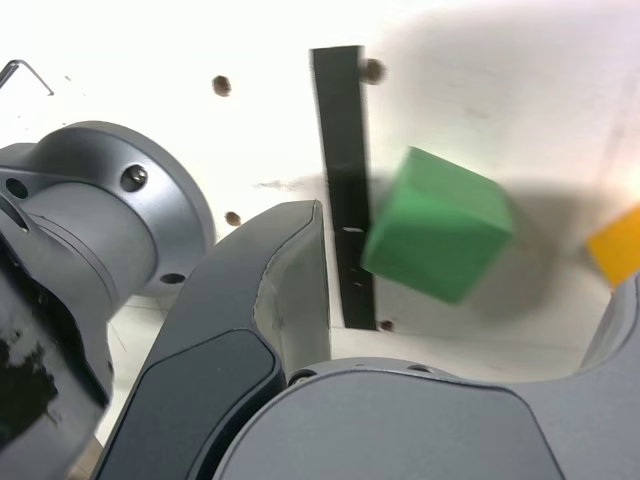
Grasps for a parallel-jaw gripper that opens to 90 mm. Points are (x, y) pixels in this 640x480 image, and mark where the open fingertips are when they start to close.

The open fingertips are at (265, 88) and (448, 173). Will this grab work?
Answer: No

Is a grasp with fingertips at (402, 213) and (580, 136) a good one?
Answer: No

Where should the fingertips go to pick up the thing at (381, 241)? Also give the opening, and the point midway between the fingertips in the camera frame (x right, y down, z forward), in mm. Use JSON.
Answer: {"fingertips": [[357, 262], [533, 143]], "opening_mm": 88, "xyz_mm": [49, -12, 163]}

